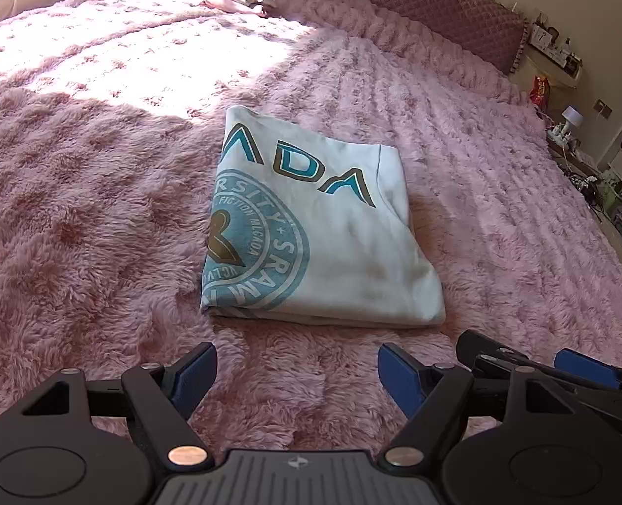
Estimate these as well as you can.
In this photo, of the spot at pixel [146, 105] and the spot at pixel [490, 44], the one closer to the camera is the spot at pixel [146, 105].
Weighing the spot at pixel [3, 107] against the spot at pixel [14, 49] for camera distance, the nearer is the spot at pixel [3, 107].
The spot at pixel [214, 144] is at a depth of forty-seven centimetres.
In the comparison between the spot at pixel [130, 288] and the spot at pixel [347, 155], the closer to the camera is the spot at pixel [130, 288].
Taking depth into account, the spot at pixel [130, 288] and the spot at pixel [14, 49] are seventy centimetres apart.
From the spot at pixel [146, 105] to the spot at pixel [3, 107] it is twenty-four centimetres.
